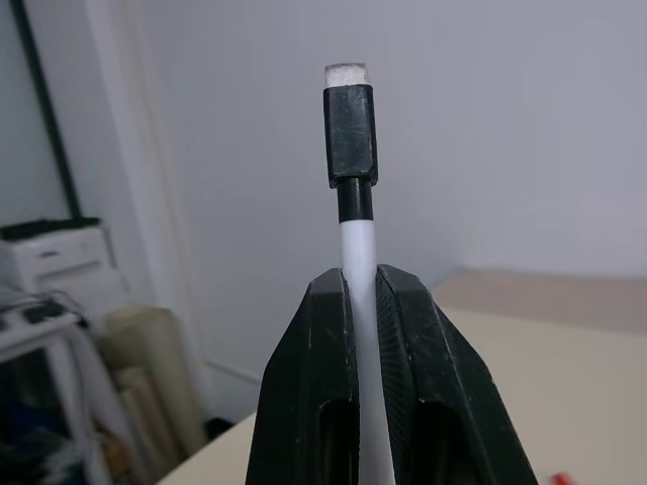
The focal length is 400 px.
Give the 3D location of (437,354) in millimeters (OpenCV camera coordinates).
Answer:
(18, 18, 64)

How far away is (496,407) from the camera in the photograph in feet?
0.20

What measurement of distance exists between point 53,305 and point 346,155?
108.6 cm

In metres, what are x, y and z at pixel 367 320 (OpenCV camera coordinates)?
(0.010, 0.018, 0.094)

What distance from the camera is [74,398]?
0.92 metres

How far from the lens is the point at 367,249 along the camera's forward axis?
9.8 centimetres

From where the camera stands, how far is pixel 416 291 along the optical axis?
7.8 cm

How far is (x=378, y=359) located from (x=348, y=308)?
2.0 centimetres

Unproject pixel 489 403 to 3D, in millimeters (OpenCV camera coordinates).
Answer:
(25, 24, 60)

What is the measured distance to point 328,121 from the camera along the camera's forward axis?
105 millimetres

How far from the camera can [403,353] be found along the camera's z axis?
6.5 centimetres

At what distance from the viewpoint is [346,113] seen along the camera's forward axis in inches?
4.08

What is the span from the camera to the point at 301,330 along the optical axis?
0.07 metres

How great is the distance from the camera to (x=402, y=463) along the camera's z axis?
65 mm

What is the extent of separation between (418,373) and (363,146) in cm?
6.4
